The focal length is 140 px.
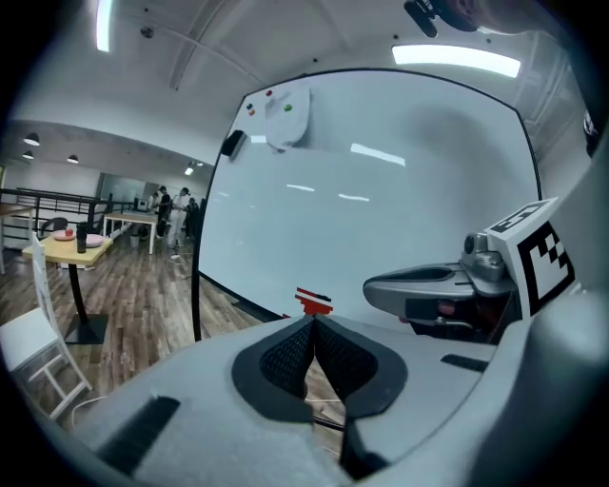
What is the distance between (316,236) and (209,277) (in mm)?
465

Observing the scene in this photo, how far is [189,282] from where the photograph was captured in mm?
1794

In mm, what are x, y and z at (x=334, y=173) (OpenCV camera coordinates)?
(60, -172, 332)

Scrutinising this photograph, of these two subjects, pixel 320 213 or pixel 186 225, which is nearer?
pixel 320 213

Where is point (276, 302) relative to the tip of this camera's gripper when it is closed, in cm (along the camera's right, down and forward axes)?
(-10.3, 11.6, 27.8)

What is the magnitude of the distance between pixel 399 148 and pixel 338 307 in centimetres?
41.1

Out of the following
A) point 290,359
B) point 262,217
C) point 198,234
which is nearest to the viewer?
point 290,359

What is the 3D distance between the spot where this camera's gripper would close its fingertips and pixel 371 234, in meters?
0.24

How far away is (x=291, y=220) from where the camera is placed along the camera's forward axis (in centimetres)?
37.1

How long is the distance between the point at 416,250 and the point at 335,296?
0.21m

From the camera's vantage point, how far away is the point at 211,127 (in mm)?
2120

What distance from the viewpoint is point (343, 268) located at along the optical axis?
1.065ft

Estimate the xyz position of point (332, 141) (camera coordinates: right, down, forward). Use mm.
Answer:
(60, -270, 332)

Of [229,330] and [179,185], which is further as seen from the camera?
[179,185]

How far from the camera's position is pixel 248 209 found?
1.399 feet

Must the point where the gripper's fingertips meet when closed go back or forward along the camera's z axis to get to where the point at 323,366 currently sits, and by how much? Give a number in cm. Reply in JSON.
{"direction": "back", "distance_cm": 2.3}

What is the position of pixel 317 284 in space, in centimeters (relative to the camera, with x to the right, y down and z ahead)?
(1.8, 10.2, 34.7)

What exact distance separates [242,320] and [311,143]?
6.011 ft

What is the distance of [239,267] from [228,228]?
0.463ft

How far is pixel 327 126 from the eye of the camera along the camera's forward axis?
33.7 centimetres

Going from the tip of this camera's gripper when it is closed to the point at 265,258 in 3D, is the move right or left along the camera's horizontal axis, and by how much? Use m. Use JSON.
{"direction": "left", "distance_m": 0.136}

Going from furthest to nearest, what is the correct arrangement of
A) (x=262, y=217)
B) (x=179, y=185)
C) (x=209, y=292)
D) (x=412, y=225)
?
(x=179, y=185), (x=209, y=292), (x=262, y=217), (x=412, y=225)

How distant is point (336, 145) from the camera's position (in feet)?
1.08

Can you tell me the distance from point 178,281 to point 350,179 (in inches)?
104.35

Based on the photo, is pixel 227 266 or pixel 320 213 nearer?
pixel 320 213

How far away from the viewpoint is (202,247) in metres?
0.52

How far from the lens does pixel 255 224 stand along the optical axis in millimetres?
416
